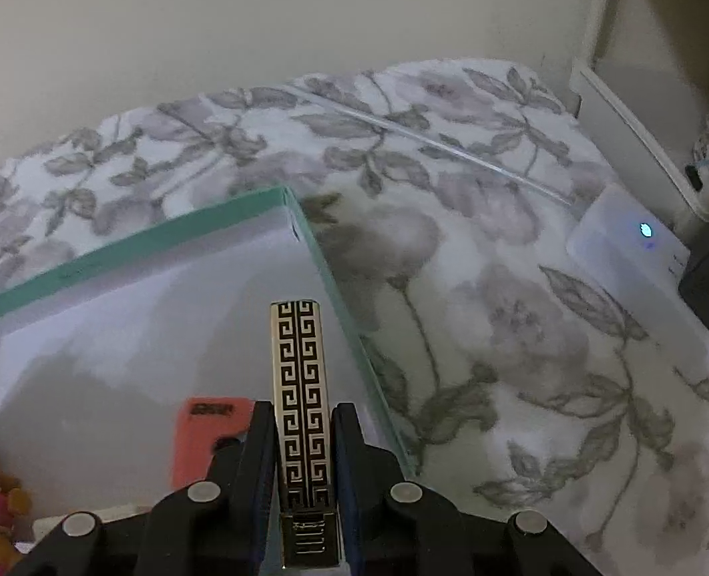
Question: Tell me the distance from the camera to the spot at 191,406.
[A] 8 cm
[B] 14 cm
Answer: [B]

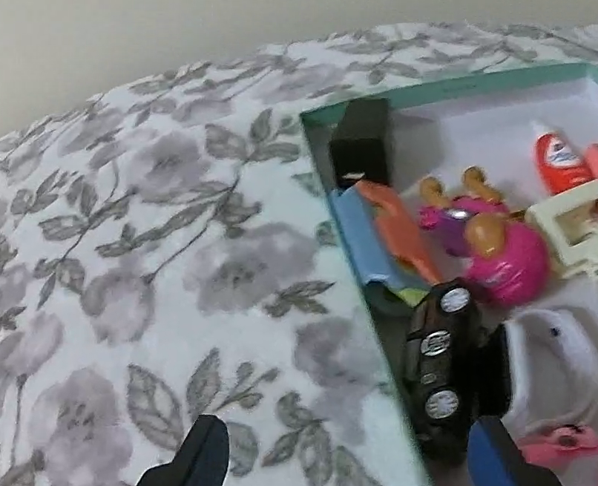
Question: Tell me the distance from the camera to the spot at 83,361.
[A] 42 cm
[B] 23 cm
Answer: [B]

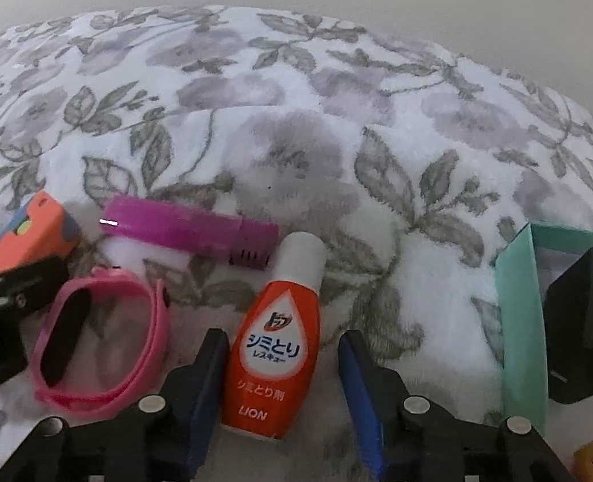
Question: Tell me the distance from the camera to the spot at 401,293.
[A] 14 cm
[B] 3 cm
[C] 6 cm
Answer: [A]

